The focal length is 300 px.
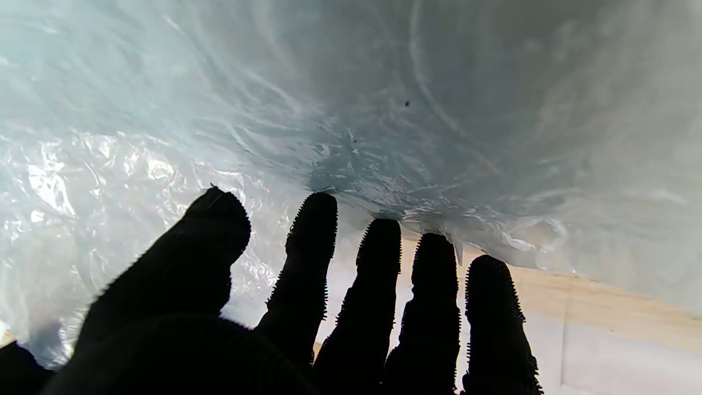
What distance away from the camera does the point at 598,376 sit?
322 mm

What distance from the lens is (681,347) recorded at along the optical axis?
0.925ft

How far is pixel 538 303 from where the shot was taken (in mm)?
276

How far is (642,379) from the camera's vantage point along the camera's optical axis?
1.000 ft

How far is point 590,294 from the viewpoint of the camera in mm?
191

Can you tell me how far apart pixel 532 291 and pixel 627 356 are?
0.204 metres

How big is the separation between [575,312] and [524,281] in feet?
0.360

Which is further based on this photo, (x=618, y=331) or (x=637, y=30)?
(x=618, y=331)

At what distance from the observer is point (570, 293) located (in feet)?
0.665

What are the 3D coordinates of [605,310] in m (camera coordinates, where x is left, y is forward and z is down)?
(-0.197, 0.223, 0.077)

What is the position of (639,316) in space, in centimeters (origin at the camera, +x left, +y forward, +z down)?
(-21.0, 20.8, 7.7)

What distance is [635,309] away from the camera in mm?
195

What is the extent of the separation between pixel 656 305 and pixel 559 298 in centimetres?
6.1

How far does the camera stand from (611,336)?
0.329m

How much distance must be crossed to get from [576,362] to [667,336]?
0.110 metres

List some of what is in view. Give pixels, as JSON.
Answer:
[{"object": "film", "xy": [351, 109]}]

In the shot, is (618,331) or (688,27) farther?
(618,331)

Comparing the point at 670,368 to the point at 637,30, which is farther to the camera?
the point at 670,368
